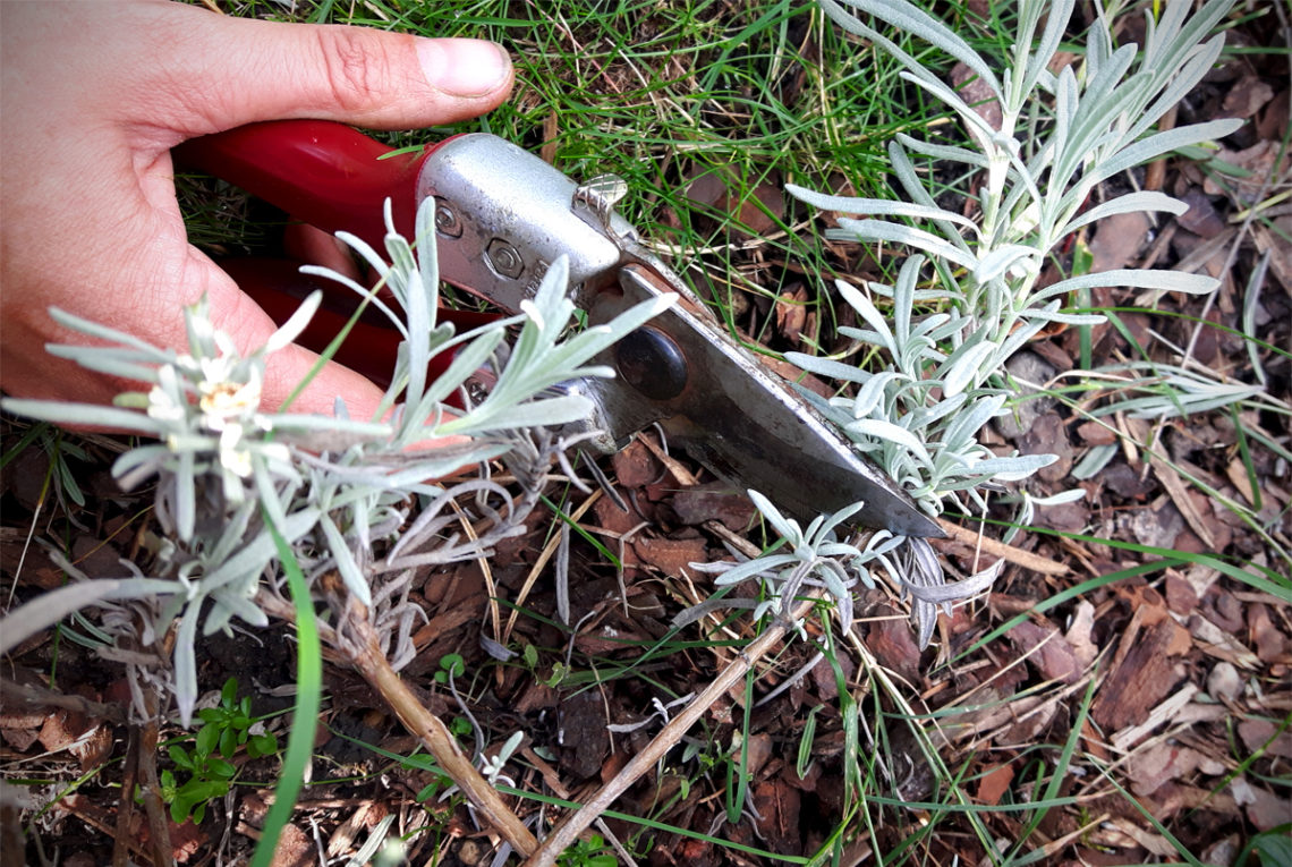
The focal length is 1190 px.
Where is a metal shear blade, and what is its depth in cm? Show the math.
Pixel: (737, 414)
Endpoints: (589, 311), (941, 535)
Apparent size = sqrt((941 - 589)^2 + (535 - 311)^2) = 417 px
Real size: about 8.4 cm
Depth = focal length * real size / apparent size = 1190 * 8.4 / 417 = 24.0 cm
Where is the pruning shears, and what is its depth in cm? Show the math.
Pixel: (608, 280)
Endpoints: (251, 126), (938, 528)
Apparent size = sqrt((938 - 251)^2 + (528 - 126)^2) = 796 px
Real size: about 16.2 cm
Depth = focal length * real size / apparent size = 1190 * 16.2 / 796 = 24.2 cm
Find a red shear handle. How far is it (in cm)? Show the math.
Pixel: (315, 172)
Endpoints: (184, 144), (414, 198)
Apparent size = sqrt((414 - 184)^2 + (198 - 144)^2) = 236 px
Real size: about 5.1 cm
Depth = focal length * real size / apparent size = 1190 * 5.1 / 236 = 25.7 cm
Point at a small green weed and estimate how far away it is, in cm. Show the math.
Pixel: (212, 756)
Endpoints: (172, 819), (249, 698)
Apparent size = sqrt((249 - 172)^2 + (819 - 698)^2) = 143 px
Real size: about 3.1 cm
Depth = focal length * real size / apparent size = 1190 * 3.1 / 143 = 25.8 cm
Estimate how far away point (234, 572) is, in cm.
17.8
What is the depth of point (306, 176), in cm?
25.5
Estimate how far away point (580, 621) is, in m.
0.283
